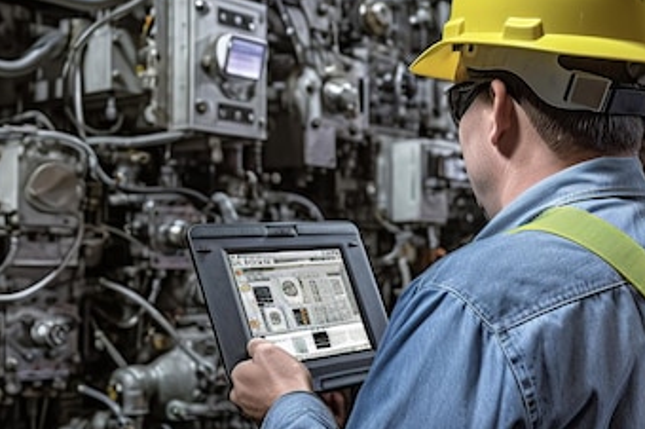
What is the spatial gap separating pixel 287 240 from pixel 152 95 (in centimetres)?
149

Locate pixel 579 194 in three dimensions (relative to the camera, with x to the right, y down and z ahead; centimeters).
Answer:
(29, -2, 121)

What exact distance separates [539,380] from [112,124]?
8.60ft

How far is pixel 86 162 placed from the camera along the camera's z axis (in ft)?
10.2

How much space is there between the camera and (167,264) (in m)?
3.27

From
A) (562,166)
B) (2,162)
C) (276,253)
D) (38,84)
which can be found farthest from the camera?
(38,84)

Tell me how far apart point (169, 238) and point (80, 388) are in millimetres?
497

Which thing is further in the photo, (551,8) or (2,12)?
(2,12)

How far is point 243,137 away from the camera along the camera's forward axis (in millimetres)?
3348

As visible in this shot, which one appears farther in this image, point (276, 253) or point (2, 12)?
point (2, 12)

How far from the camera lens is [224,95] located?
10.8ft

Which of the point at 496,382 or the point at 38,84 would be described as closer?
the point at 496,382

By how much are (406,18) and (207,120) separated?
5.24ft

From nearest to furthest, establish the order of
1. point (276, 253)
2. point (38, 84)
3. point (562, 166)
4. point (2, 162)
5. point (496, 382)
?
point (496, 382)
point (562, 166)
point (276, 253)
point (2, 162)
point (38, 84)

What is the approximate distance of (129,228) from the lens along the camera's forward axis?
3.26 metres

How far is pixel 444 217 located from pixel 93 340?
5.03ft

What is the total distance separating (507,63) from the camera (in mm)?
1283

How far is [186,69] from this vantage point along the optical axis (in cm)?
320

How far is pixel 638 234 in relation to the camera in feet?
3.99

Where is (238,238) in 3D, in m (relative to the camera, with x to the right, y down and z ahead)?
(-0.14, 0.04, 1.81)

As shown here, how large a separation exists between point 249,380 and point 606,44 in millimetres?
609

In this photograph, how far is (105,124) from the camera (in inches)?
138

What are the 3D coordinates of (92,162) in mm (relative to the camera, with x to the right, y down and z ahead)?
(-642, -145, 3111)
